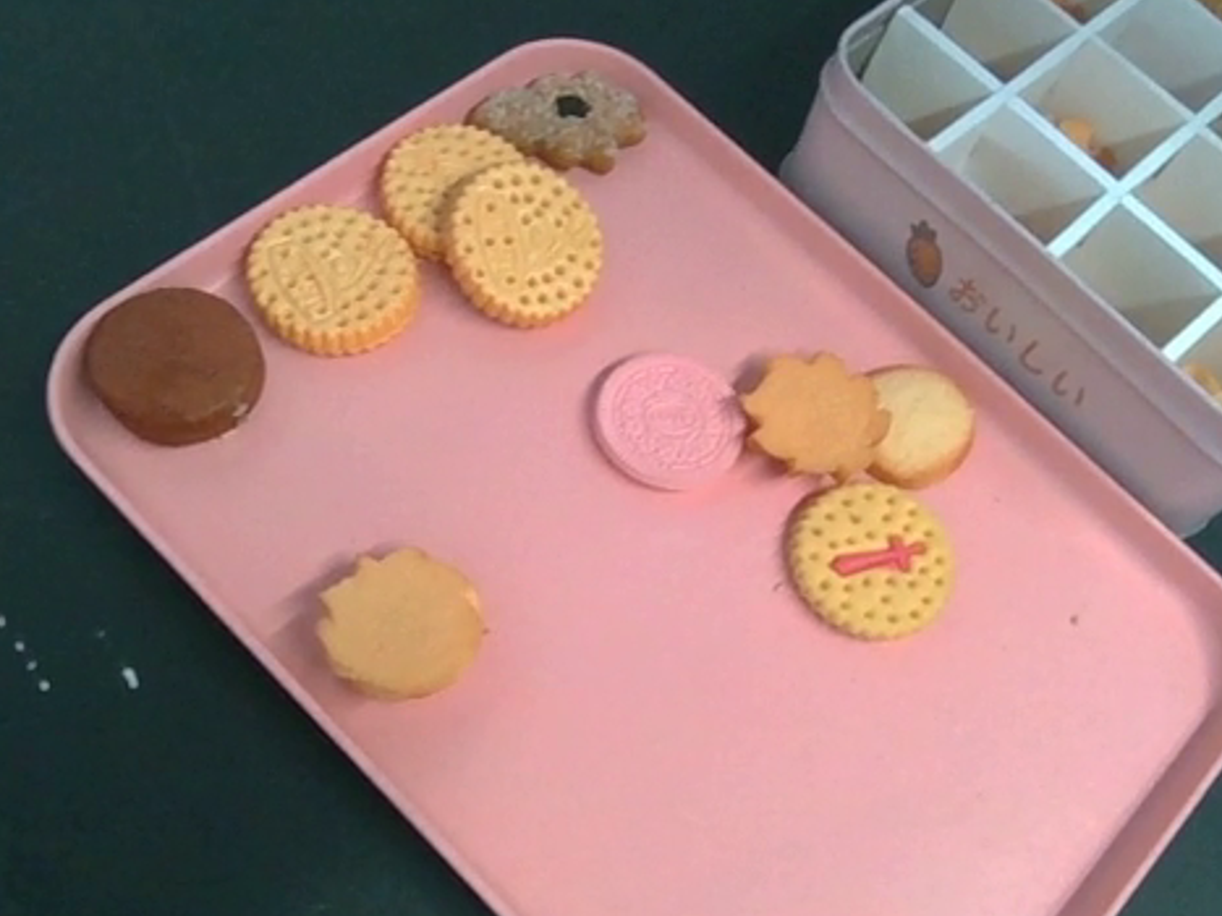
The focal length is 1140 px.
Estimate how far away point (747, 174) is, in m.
0.36
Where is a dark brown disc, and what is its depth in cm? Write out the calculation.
Location: (171, 365)
Edges: (117, 304), (237, 425)
Size in the image = sqrt((237 - 117)**2 + (425 - 304)**2) = 170 px
True size ~ 4.7 cm
Distance = focal length * true size / size in the image = 1140 * 4.7 / 170 = 31.5 cm
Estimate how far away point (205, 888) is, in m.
0.27
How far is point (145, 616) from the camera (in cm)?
29.4
